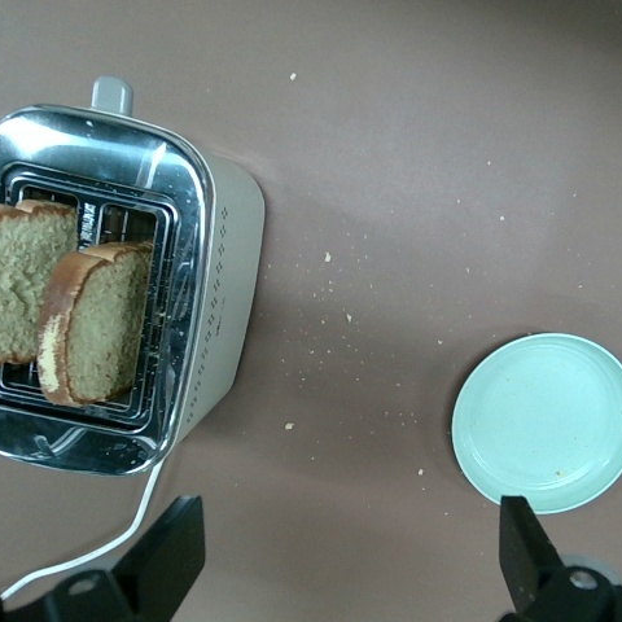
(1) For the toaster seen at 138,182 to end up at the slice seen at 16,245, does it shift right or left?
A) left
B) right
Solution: A) left
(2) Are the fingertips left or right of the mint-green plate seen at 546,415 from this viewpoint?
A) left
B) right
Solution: A) left
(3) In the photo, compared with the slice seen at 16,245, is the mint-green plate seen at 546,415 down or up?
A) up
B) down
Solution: B) down
